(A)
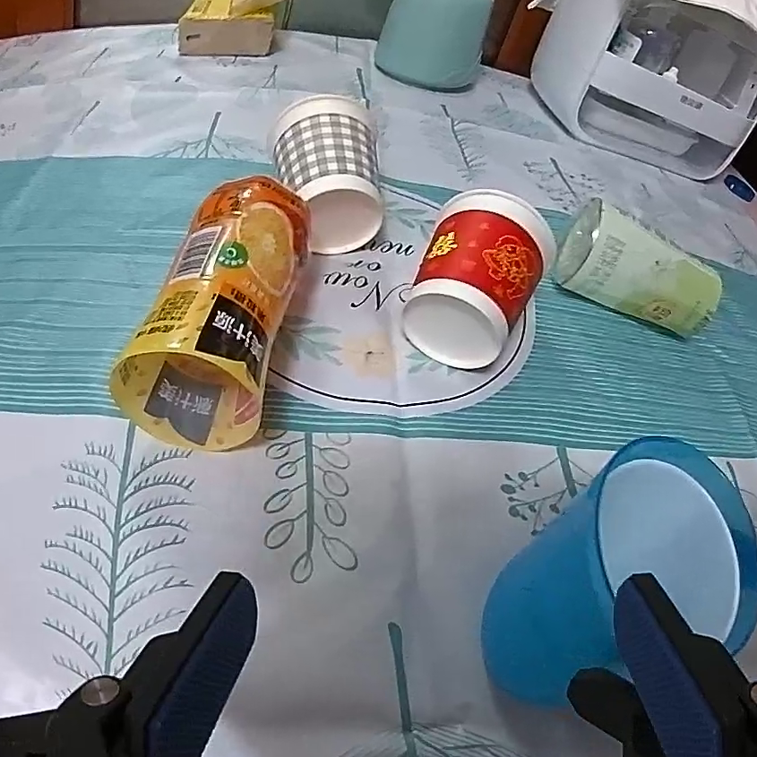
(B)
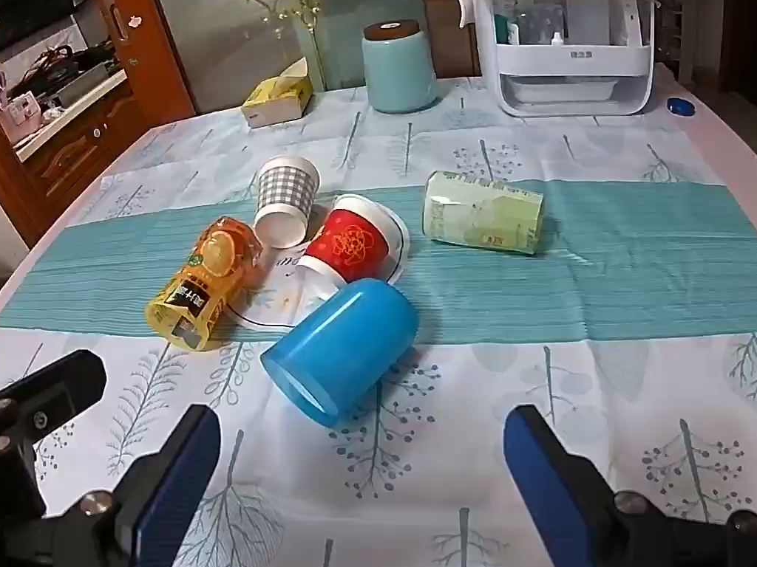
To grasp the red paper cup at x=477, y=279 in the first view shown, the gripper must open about 5.8 cm.
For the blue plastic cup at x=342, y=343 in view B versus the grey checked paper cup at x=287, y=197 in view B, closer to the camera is the blue plastic cup.
